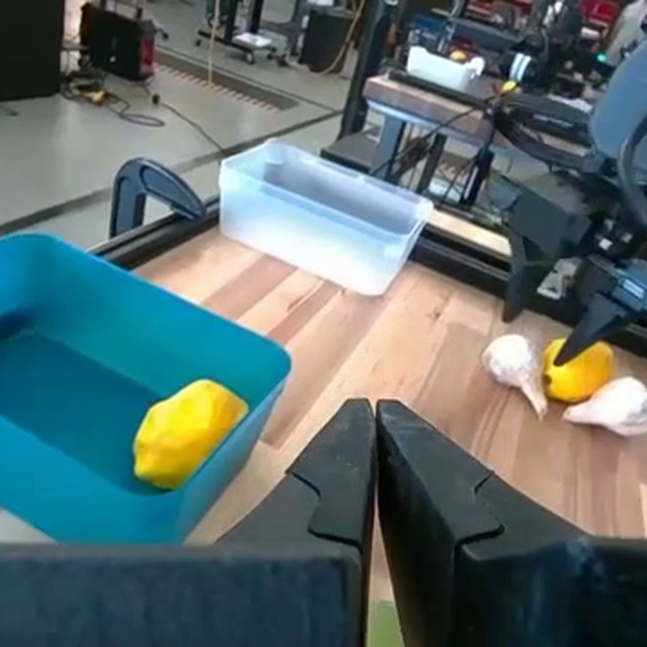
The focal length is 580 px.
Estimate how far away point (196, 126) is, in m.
3.58
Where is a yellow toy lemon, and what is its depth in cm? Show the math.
Position in the image: (187, 423)
Endpoints: (140, 477), (220, 385)
Apparent span = √((220 − 140)² + (477 − 385)²) = 122 px
True span ≈ 5.8 cm
Depth = focal length × true span ÷ apparent span = 580 × 5.8 ÷ 122 = 27.6 cm
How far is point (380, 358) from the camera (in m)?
0.45
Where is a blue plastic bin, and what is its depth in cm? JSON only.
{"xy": [17, 349], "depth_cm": 35.0}
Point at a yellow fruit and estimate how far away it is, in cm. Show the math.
Position in the image: (576, 380)
Endpoints: (545, 370), (613, 370)
Apparent span = 613 − 545 = 68 px
True span ≈ 5.3 cm
Depth = focal length × true span ÷ apparent span = 580 × 5.3 ÷ 68 = 45.2 cm
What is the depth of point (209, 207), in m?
0.55
